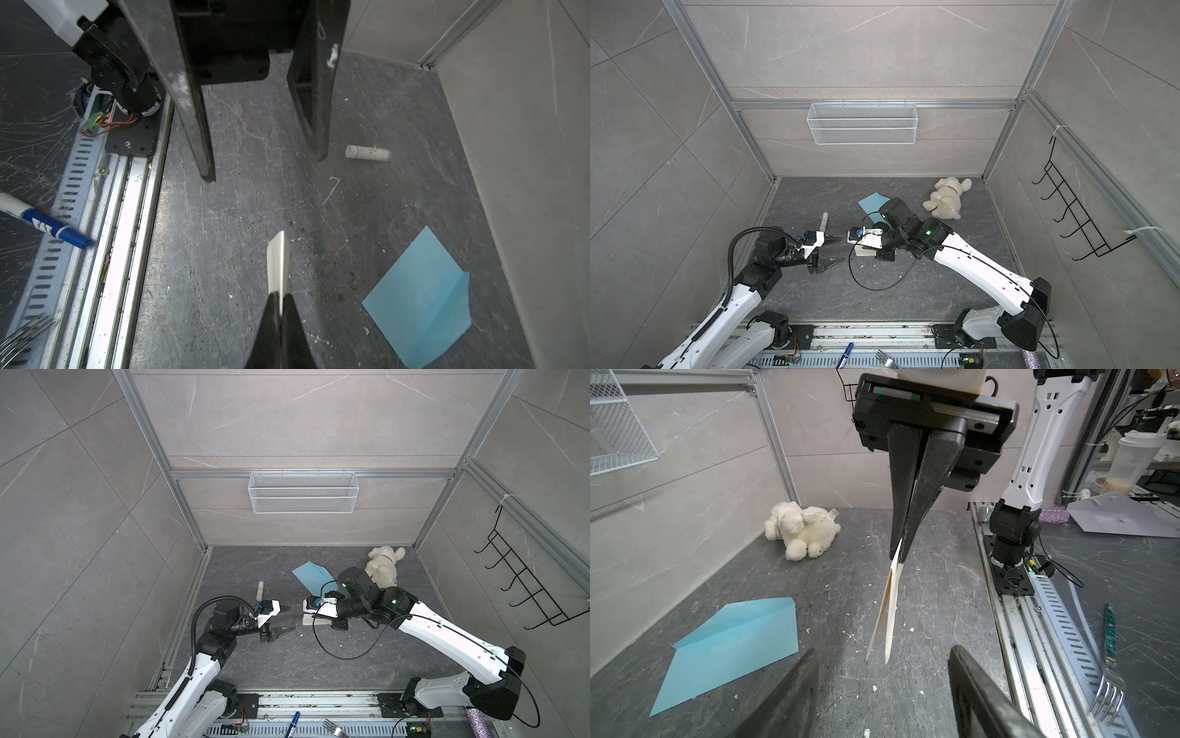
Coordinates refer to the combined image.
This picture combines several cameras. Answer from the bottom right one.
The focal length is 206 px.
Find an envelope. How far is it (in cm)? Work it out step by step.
Location: (733, 650)
Edge pixels: (705, 621), (731, 681)
Apparent size = sqrt((731 - 705)^2 + (681 - 621)^2) = 65 px
Actual size ≈ 12.4 cm
Depth = focal length * actual size / apparent size = 206 * 12.4 / 65 = 39.3 cm
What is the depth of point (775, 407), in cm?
73.2
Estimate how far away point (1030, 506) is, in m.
0.38
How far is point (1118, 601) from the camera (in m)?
0.39
